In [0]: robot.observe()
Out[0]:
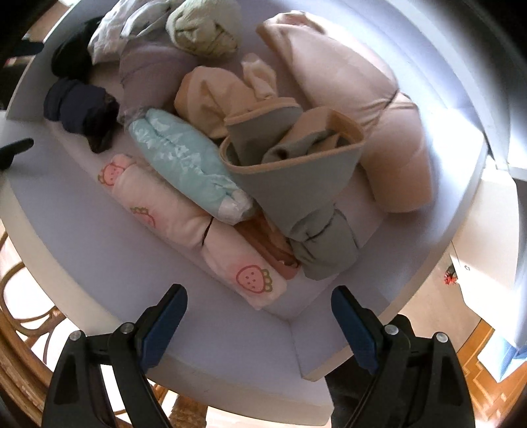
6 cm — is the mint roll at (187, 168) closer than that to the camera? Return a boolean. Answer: False
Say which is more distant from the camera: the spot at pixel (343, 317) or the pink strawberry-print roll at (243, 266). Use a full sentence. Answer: Given the spot at pixel (343, 317) and the pink strawberry-print roll at (243, 266), the farther one from the lens is the pink strawberry-print roll at (243, 266).
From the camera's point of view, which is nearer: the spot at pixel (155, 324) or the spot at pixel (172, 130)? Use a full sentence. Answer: Of the spot at pixel (172, 130) and the spot at pixel (155, 324), the one nearer the lens is the spot at pixel (155, 324).
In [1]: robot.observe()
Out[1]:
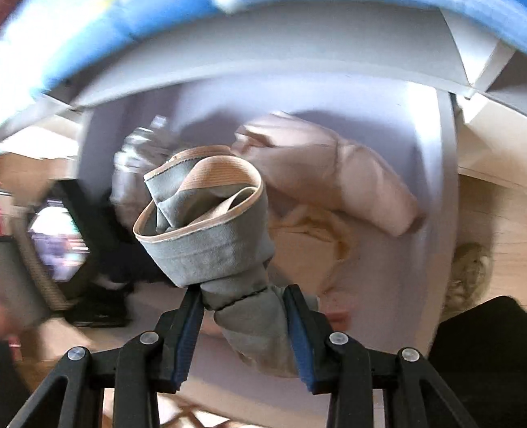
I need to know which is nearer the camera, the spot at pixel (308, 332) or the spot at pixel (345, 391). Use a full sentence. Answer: Comparing the spot at pixel (308, 332) and the spot at pixel (345, 391), the smaller distance from the camera belongs to the spot at pixel (345, 391).
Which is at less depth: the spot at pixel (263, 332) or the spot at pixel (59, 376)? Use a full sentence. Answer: Checking the spot at pixel (263, 332) against the spot at pixel (59, 376), the one with less depth is the spot at pixel (59, 376).
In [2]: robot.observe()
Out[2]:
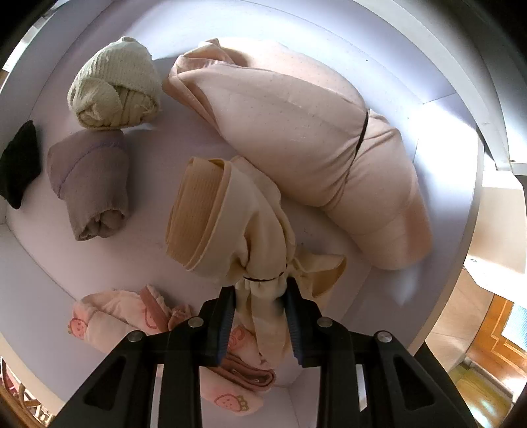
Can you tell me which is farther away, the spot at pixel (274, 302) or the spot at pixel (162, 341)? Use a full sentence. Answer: As for the spot at pixel (274, 302) and the spot at pixel (162, 341), the farther away is the spot at pixel (274, 302).
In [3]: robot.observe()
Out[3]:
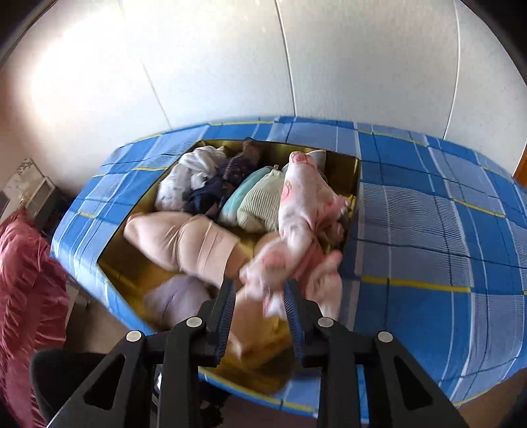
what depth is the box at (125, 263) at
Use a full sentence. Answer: The box at (125, 263) appears at a camera distance of 24.6 cm.
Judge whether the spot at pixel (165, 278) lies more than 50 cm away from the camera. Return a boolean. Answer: False
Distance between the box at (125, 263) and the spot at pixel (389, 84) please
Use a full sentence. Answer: The 3D distance between the box at (125, 263) and the spot at pixel (389, 84) comes to 59.3 cm.
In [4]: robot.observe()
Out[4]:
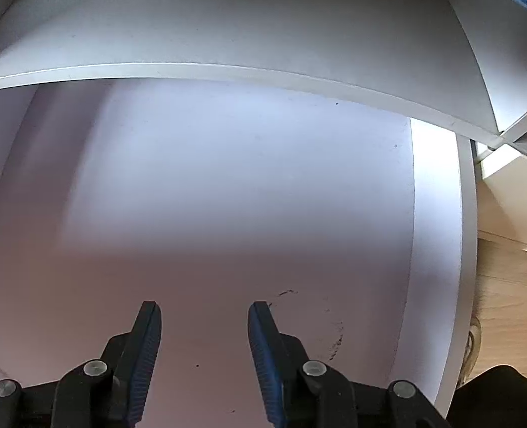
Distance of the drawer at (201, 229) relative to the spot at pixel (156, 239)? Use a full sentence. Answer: Taking depth into account, the spot at pixel (156, 239) and the drawer at (201, 229) are 3.7 cm apart.
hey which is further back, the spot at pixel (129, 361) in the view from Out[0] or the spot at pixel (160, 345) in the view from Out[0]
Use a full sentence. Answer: For the spot at pixel (129, 361) in the view from Out[0] versus the spot at pixel (160, 345) in the view from Out[0], the deeper object is the spot at pixel (160, 345) in the view from Out[0].
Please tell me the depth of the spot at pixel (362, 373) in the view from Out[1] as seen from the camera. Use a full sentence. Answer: The distance between the lens and the spot at pixel (362, 373) in the view from Out[1] is 5.6 cm.
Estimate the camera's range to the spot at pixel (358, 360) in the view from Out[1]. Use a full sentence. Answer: The distance between the camera and the spot at pixel (358, 360) in the view from Out[1] comes out to 6.1 cm.
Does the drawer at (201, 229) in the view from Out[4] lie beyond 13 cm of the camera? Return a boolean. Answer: True
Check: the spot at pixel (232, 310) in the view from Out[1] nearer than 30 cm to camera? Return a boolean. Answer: True
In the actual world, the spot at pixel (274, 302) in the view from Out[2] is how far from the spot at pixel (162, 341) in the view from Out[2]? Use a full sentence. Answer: The distance separating the spot at pixel (274, 302) in the view from Out[2] and the spot at pixel (162, 341) in the view from Out[2] is roughly 6.5 cm.
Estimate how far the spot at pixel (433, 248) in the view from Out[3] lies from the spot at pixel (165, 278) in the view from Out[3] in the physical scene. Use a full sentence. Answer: Going straight from the spot at pixel (165, 278) in the view from Out[3] to the spot at pixel (433, 248) in the view from Out[3] covers 35.0 cm.
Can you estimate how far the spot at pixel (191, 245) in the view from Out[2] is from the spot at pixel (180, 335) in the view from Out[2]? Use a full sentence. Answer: Between the spot at pixel (180, 335) in the view from Out[2] and the spot at pixel (191, 245) in the view from Out[2], the distance is 3.6 cm.
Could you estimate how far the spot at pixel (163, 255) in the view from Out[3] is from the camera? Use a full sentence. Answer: Relative to the camera, the spot at pixel (163, 255) in the view from Out[3] sits at a depth of 22.2 cm.
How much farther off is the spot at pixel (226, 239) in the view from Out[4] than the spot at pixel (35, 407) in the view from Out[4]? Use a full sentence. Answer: The spot at pixel (226, 239) in the view from Out[4] is farther from the camera than the spot at pixel (35, 407) in the view from Out[4] by 18.9 cm.
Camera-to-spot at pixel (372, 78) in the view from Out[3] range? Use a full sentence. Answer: The picture puts the spot at pixel (372, 78) in the view from Out[3] at a depth of 28.5 cm.
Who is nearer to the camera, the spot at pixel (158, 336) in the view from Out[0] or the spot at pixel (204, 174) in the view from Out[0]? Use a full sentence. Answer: Between the spot at pixel (204, 174) in the view from Out[0] and the spot at pixel (158, 336) in the view from Out[0], the nearer to the camera turns out to be the spot at pixel (158, 336) in the view from Out[0].
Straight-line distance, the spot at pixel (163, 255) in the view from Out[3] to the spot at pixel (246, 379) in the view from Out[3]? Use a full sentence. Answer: distance from the spot at pixel (163, 255) in the view from Out[3] to the spot at pixel (246, 379) in the view from Out[3] is roughly 16.8 cm
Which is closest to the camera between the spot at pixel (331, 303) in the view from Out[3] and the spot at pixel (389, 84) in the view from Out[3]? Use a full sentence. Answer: Comparing the spot at pixel (331, 303) in the view from Out[3] and the spot at pixel (389, 84) in the view from Out[3], the smaller distance from the camera belongs to the spot at pixel (331, 303) in the view from Out[3].
